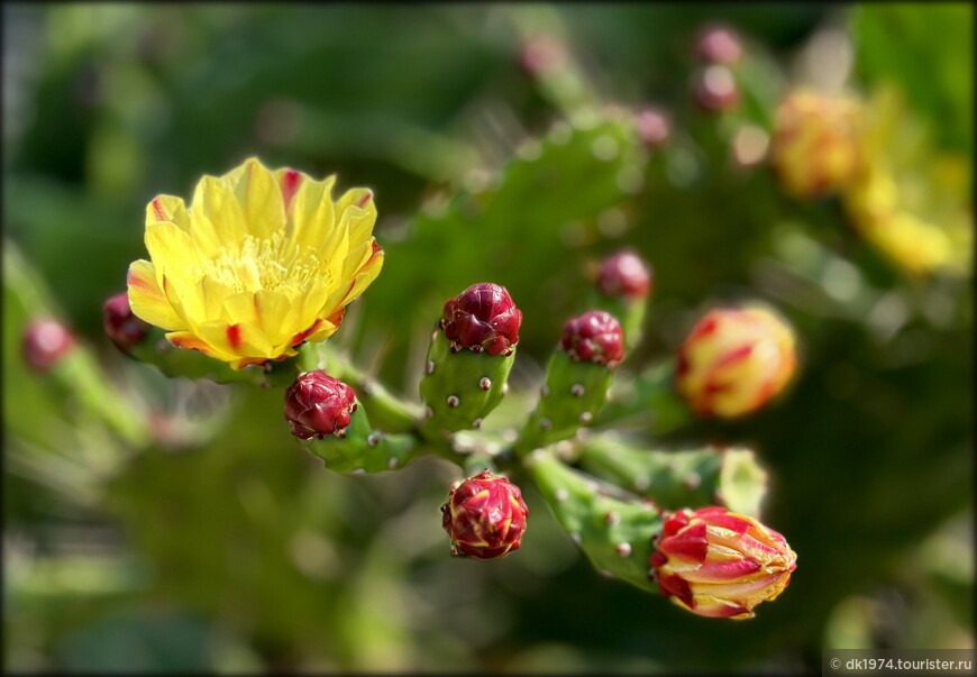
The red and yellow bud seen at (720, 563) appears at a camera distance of 42.2 centimeters.
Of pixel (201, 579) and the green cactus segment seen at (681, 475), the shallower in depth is the green cactus segment seen at (681, 475).
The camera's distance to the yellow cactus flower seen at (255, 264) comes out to 44.9 centimeters.
